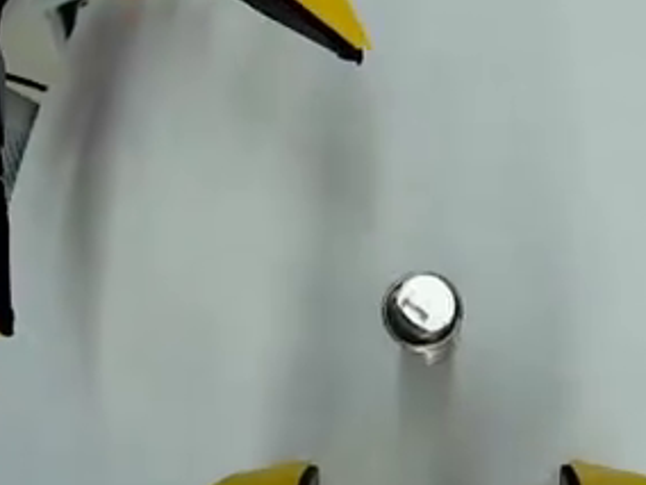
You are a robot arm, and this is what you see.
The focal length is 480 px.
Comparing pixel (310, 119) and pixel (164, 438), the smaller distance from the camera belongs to pixel (164, 438).
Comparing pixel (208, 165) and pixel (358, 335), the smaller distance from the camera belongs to pixel (358, 335).
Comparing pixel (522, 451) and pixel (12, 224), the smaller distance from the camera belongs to pixel (522, 451).
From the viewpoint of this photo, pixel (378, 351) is 141 millimeters away.
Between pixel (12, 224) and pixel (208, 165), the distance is 114 millimeters.
